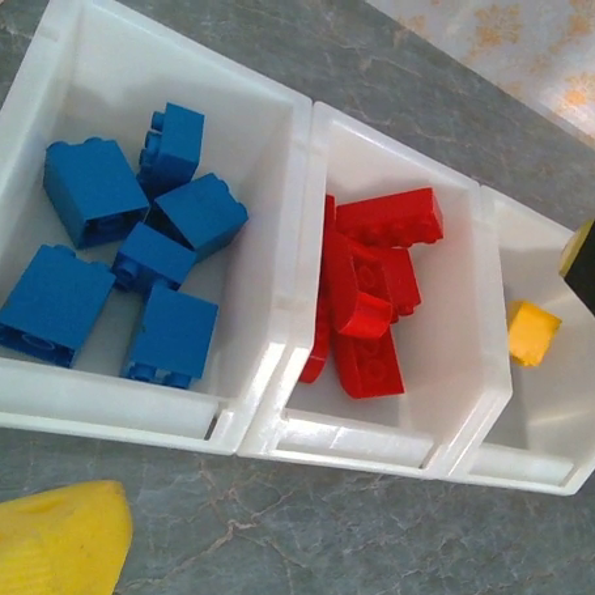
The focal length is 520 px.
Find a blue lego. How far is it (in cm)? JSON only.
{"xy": [50, 313], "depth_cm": 20.9}
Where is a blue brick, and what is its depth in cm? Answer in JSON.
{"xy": [169, 352], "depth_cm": 23.0}
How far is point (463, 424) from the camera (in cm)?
27.7
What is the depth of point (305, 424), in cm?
24.2
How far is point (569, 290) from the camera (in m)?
0.39
